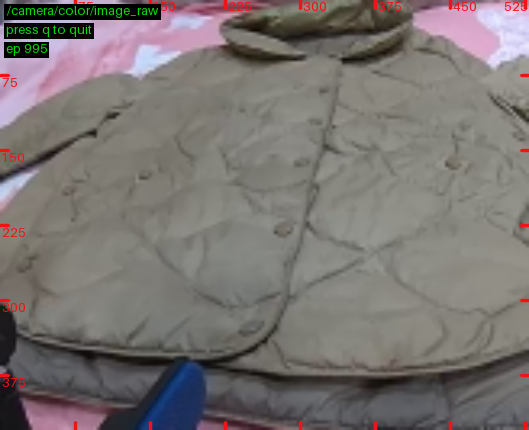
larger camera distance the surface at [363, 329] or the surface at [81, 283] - the surface at [81, 283]
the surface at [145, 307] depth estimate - 26.8cm
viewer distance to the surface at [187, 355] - 24.2cm
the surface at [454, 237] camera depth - 28.8cm
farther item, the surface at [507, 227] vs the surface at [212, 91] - the surface at [212, 91]
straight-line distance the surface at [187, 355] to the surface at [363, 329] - 9.5cm
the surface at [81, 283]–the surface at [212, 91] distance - 31.4cm
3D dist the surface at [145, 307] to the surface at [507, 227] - 24.5cm
